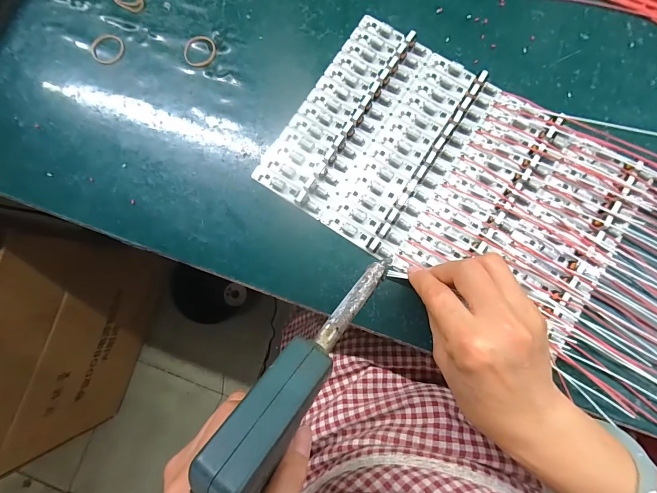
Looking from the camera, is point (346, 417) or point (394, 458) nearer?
point (394, 458)

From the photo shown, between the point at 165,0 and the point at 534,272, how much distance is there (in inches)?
16.87

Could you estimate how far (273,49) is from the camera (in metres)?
0.321

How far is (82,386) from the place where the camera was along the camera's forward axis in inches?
30.36

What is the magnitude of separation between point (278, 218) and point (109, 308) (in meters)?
0.736

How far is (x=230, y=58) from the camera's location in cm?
32.1

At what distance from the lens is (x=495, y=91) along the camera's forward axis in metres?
0.303

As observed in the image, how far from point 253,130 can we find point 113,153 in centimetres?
13.2

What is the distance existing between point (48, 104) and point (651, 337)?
1.871ft

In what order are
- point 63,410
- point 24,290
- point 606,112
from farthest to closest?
point 63,410, point 24,290, point 606,112

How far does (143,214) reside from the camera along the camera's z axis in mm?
303

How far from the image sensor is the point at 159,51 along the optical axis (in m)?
0.322

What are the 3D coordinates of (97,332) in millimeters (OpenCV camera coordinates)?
(-538, 200, 779)

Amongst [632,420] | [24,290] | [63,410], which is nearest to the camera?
[632,420]

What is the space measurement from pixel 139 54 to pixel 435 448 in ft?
1.501

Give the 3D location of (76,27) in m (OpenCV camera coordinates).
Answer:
(-0.249, -0.216, 0.330)

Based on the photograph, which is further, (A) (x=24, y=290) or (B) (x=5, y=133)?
(A) (x=24, y=290)

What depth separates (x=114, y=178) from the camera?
30.6cm

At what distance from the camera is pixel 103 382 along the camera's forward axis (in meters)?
0.841

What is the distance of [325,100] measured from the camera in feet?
1.014

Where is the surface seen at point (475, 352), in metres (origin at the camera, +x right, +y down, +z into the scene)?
(0.084, 0.061, 0.191)

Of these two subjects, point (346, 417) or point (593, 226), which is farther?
point (346, 417)

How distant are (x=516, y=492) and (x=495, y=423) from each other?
0.121 metres
